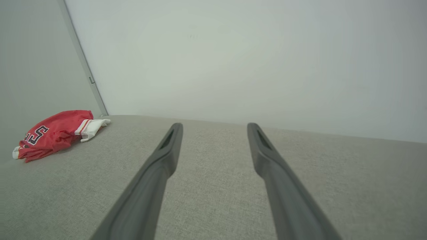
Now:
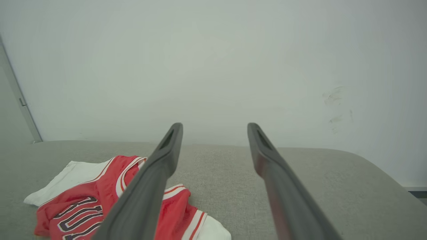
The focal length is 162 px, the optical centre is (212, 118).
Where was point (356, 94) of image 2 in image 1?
out of view
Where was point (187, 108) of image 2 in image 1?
[244, 86]
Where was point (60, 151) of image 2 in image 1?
[126, 124]
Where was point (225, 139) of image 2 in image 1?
[285, 123]
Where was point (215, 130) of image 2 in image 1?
[274, 112]
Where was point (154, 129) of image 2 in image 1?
[207, 109]
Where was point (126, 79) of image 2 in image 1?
[182, 56]
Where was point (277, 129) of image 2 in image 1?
[355, 115]
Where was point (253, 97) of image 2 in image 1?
[328, 74]
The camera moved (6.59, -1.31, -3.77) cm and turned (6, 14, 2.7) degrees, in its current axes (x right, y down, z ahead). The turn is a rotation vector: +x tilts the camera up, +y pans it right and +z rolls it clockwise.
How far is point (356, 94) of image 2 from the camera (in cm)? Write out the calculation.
Same point in image 1: out of view, so can't triangulate
Depth ≈ 55.5 cm
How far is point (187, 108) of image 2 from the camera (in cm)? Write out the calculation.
Same point in image 1: (244, 86)
Lens distortion: small
Corrected for the turn = (244, 86) rotated by (-6, -14, -2.7) degrees = (203, 103)
Shift in x = 203 − 187 = 16 px
Pixels from centre = 203 − 212 = -9 px
Depth = (focal length × move right − pixels from centre × move ahead) ÷ shift = (162 × 6.59 − (-9) × (-3.77)) ÷ 16 = (1067.58 − 33.93) ÷ 16 = 1033.65 ÷ 16 = 64.6 cm
